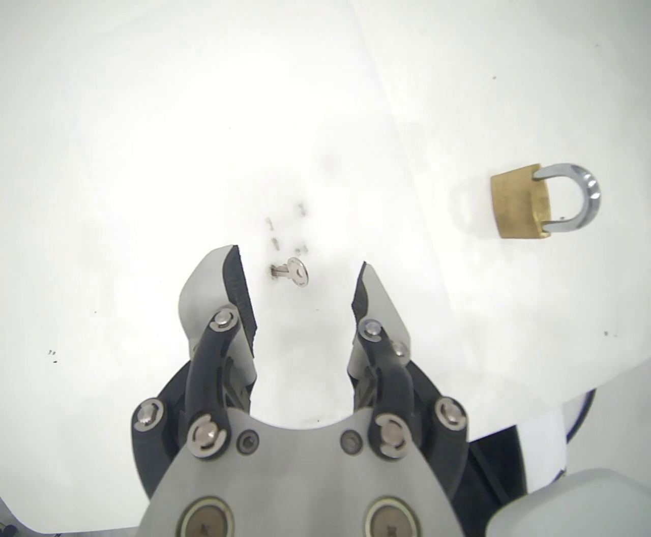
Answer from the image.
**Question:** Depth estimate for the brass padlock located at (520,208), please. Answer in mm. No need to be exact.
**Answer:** approx. 146 mm

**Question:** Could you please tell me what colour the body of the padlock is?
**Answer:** The body of the padlock is a brassy gold colour.

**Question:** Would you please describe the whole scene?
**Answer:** A two-fingered gripper reaches in from the bottom of the view over a white surface. A small metal key lies near the gripper's fingertips, and a padlock rests off to the right. The surface has a few small dark marks on it.

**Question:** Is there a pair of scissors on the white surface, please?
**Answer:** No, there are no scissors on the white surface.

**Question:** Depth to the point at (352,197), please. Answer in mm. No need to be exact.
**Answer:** approx. 166 mm

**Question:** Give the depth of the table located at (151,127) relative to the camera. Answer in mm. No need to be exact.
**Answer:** approx. 158 mm

